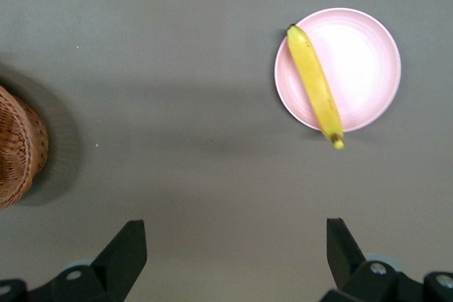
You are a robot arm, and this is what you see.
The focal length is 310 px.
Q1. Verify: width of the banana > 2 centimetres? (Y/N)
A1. Y.

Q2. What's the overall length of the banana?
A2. 19.6 centimetres.

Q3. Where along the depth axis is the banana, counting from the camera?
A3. 46.7 centimetres.

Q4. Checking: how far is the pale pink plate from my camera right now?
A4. 50.3 centimetres.

